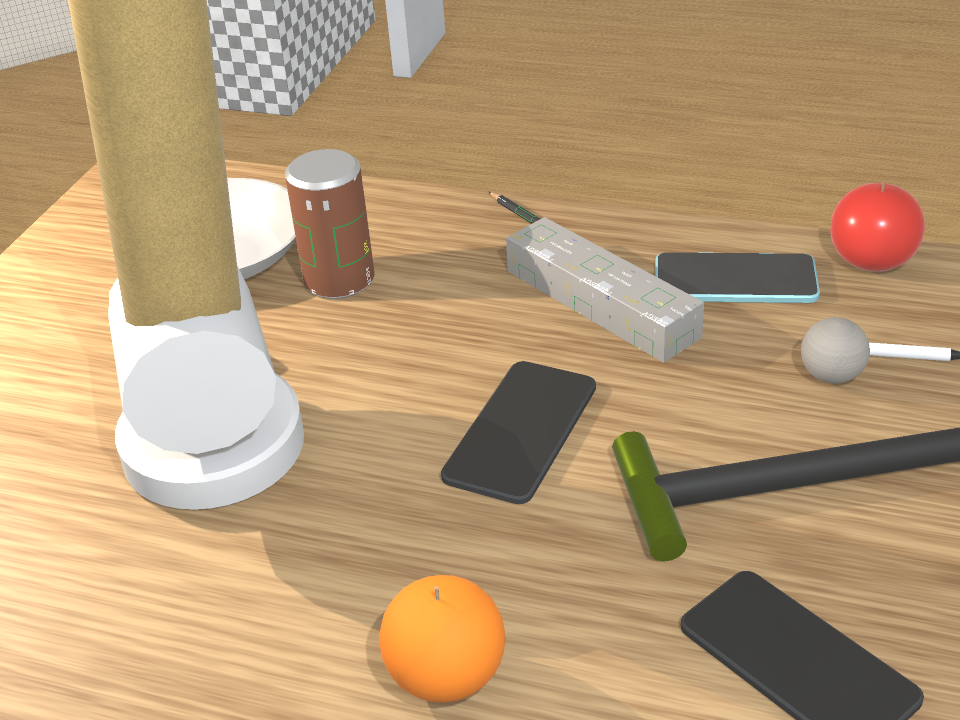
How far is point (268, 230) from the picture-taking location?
1289 mm

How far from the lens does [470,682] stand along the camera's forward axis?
814 millimetres

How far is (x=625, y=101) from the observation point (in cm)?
325.8

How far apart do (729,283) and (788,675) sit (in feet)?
1.412

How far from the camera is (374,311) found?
1187 millimetres

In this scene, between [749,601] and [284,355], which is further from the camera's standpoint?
[284,355]

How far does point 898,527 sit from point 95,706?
0.565m

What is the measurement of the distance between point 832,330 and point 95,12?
59.5cm

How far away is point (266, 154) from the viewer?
124.27 inches

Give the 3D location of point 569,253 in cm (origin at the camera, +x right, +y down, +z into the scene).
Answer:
(7.9, -9.4, 117.2)

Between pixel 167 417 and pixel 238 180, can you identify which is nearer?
pixel 167 417

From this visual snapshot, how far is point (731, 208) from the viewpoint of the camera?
9.342 ft

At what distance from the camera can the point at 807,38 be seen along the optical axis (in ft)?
11.388

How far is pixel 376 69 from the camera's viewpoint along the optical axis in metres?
3.480

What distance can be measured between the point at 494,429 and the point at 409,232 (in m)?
0.315

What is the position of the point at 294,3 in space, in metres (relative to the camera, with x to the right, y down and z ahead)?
(-0.451, -0.866, 3.217)

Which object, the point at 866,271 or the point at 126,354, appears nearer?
the point at 126,354

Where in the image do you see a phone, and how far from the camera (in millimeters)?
(796, 655), 850 millimeters
